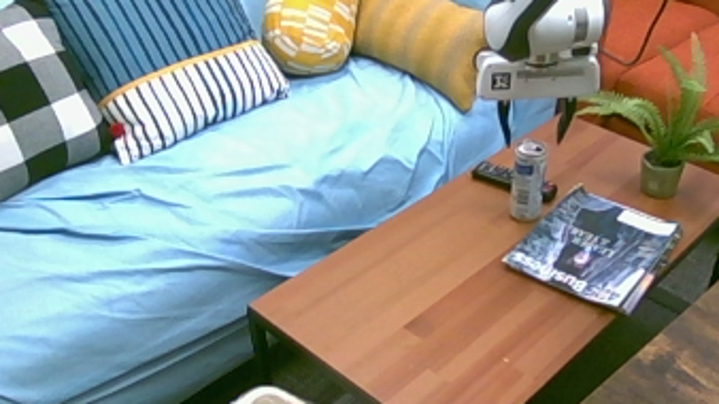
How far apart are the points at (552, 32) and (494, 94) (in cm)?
21.8
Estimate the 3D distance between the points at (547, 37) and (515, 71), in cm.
18.1
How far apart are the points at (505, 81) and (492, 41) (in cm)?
17.8
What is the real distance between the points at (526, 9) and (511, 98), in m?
0.282
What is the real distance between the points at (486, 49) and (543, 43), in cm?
17.6
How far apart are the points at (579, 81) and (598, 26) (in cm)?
18.0
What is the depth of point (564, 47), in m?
1.197
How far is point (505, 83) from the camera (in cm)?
135.8
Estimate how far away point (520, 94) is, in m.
1.370
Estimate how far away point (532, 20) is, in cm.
110.9
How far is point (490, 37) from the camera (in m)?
1.186
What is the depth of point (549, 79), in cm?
135.6
